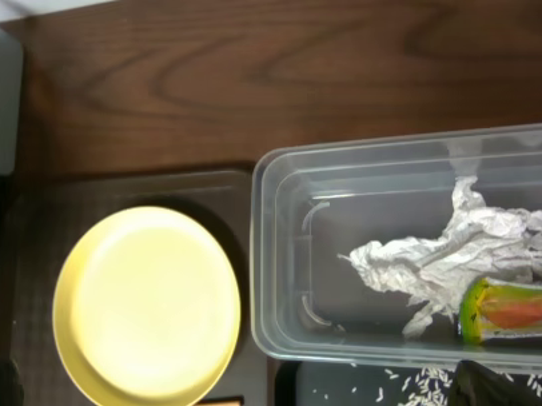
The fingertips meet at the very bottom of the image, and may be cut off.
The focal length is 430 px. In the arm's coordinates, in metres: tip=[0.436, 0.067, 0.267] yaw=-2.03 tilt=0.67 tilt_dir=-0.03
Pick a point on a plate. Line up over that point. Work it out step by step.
Plate: at (146, 302)
Spot straight below the gripper: (323, 344)
Error right in the image ~ -0.171 m
Error up in the image ~ 0.028 m
Image right, in the arm's axes = (cos(yaw), sin(yaw)) = (cos(-2.03), sin(-2.03)) = (-0.443, -0.896)
Image up, in the arm's axes = (-sin(yaw), cos(yaw)) = (0.896, -0.443)
Move = error right * image right + error up * image up = -0.171 * (-0.443, -0.896) + 0.028 * (0.896, -0.443) = (0.101, 0.141) m
New position = tip + move = (0.436, 0.067) + (0.101, 0.141) = (0.537, 0.208) m
Length of the move = sqrt(0.101**2 + 0.141**2) = 0.173 m
Lined up to begin with (within 0.02 m)? 0.173 >= 0.02, so no
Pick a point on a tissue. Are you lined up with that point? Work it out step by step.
Tissue: at (507, 245)
Spot straight below the gripper: (323, 344)
Error right in the image ~ 0.120 m
Error up in the image ~ 0.066 m
Image right, in the arm's axes = (cos(yaw), sin(yaw)) = (cos(-2.03), sin(-2.03)) = (-0.443, -0.896)
Image up, in the arm's axes = (-sin(yaw), cos(yaw)) = (0.896, -0.443)
Move = error right * image right + error up * image up = 0.120 * (-0.443, -0.896) + 0.066 * (0.896, -0.443) = (0.006, -0.137) m
New position = tip + move = (0.436, 0.067) + (0.006, -0.137) = (0.442, -0.070) m
Length of the move = sqrt(0.006**2 + (-0.137)**2) = 0.137 m
Lined up (within 0.02 m)? 0.137 >= 0.02, so no
